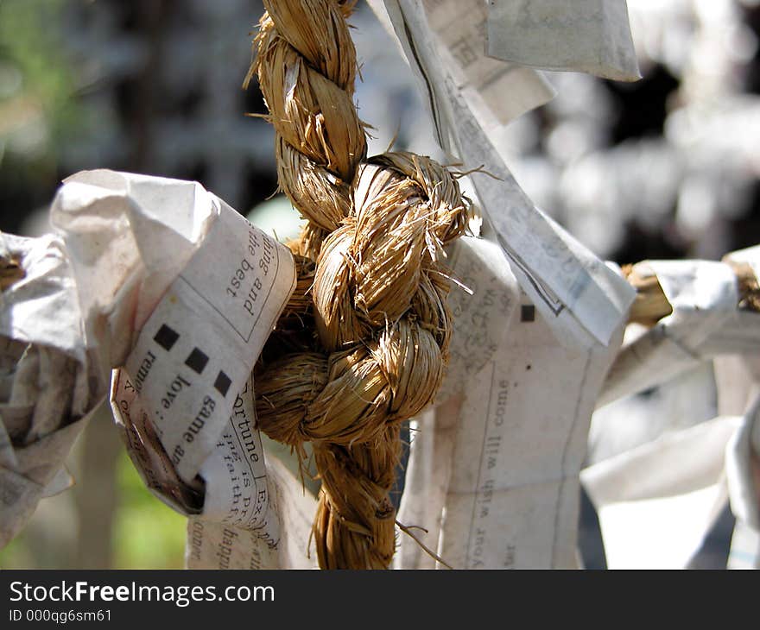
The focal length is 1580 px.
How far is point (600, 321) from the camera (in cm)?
33.4
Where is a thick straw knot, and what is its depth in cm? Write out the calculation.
Pixel: (373, 311)
Edge pixels: (321, 440), (430, 160)
Apparent size = √((430 - 321)² + (440 - 160)²) = 300 px
Physical size ≈ 5.6 cm
Depth = focal length × physical size / apparent size = 1580 × 5.6 / 300 = 29.5 cm
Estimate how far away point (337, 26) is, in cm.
30.2
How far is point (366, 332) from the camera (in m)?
0.29
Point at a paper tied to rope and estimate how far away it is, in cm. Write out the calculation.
Pixel: (178, 331)
Edge pixels: (134, 176), (235, 526)
Apparent size = √((235 - 134)² + (526 - 176)²) = 364 px
Physical size ≈ 6.5 cm
Depth = focal length × physical size / apparent size = 1580 × 6.5 / 364 = 28.2 cm
